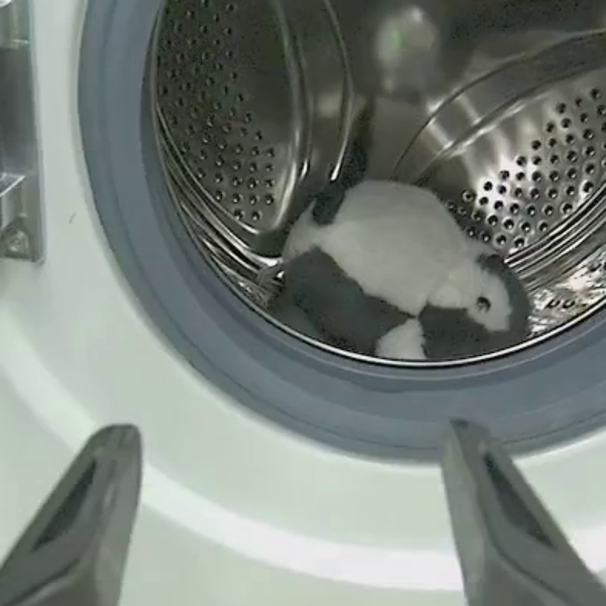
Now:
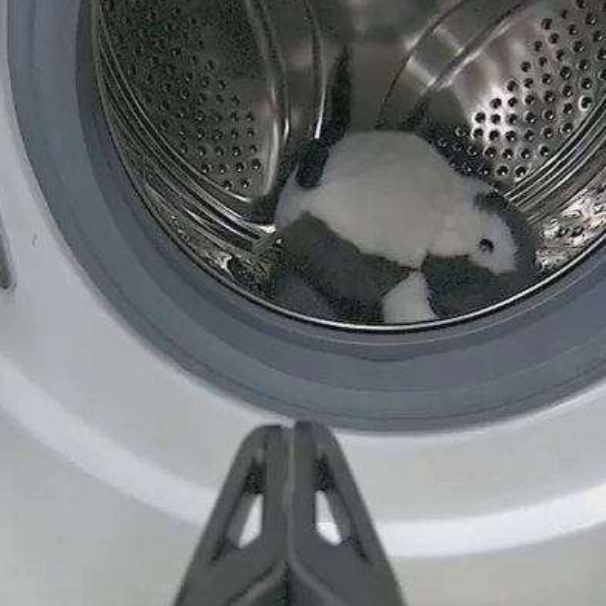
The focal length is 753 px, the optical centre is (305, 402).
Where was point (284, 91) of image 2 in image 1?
[308, 133]
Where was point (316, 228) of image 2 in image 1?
[324, 264]
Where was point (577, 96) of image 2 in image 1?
[580, 180]
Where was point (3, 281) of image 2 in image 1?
[33, 254]
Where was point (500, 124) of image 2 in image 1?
[505, 195]
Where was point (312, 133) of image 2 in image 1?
[329, 175]
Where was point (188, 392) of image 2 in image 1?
[194, 392]
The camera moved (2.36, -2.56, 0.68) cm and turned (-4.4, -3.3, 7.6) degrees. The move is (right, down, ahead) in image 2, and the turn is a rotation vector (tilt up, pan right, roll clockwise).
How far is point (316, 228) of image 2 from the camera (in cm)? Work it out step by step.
In image 1: (324, 264)
Lens distortion: small
With the camera's turn undone = (324, 264) rotated by (4.4, 3.3, -7.6) degrees = (345, 199)
Parallax in x = 345 - 316 = 29 px
Pixels from centre = 345 - 305 = 40 px
Depth = (focal length * move right - pixels from centre * move ahead) / parallax = (753 * 2.36 - 40 * 0.68) / 29 = (1777.08 - 27.2) / 29 = 1749.88 / 29 = 60.3 cm
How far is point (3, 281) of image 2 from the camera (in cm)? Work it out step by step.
In image 1: (33, 254)
Lens distortion: small
With the camera's turn undone = (33, 254) rotated by (4.4, 3.3, -7.6) degrees = (56, 231)
Parallax in x = 56 - 3 = 53 px
Pixels from centre = 56 - 305 = -249 px
Depth = (focal length * move right - pixels from centre * move ahead) / parallax = (753 * 2.36 - (-249) * 0.68) / 53 = (1777.08 - (-169.32)) / 53 = 1946.4 / 53 = 36.7 cm
